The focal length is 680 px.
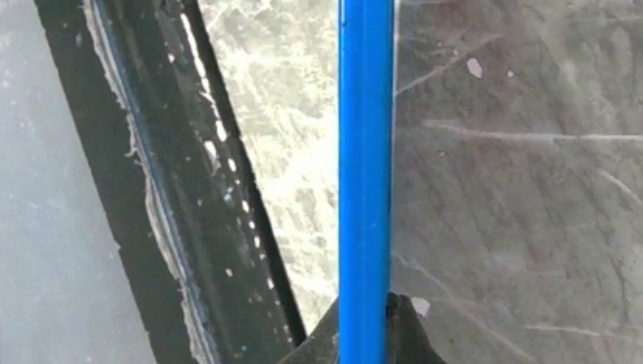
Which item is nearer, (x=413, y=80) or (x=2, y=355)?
(x=413, y=80)

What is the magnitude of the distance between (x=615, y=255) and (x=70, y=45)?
33.3 cm

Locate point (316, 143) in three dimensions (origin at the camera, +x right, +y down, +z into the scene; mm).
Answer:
(-2, -17, 322)

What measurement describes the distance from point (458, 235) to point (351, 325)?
0.20 m

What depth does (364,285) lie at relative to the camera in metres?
0.08

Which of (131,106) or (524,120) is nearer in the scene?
(524,120)

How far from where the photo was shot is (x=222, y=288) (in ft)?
1.24

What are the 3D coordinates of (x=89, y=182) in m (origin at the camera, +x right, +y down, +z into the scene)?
(-0.141, 0.001, 0.434)

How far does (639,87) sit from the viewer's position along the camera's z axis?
8.88 inches

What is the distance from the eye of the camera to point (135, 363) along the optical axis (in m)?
0.44

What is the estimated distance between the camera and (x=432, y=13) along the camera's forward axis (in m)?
0.27

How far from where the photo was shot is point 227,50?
35.0 centimetres

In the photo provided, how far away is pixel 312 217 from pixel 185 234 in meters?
0.09

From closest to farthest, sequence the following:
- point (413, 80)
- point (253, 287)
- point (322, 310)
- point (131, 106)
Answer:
point (413, 80) < point (322, 310) < point (253, 287) < point (131, 106)

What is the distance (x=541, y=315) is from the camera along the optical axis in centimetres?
26.0

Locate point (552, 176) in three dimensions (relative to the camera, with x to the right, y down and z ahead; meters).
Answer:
(0.088, -0.002, 0.250)

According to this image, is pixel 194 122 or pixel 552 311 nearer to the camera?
pixel 552 311

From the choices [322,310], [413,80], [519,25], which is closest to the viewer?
[519,25]

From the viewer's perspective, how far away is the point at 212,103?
1.187 ft

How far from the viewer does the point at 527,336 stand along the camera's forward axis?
0.872 ft

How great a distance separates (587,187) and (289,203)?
149mm

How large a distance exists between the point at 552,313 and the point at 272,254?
0.15 m

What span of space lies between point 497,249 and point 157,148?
0.21 metres
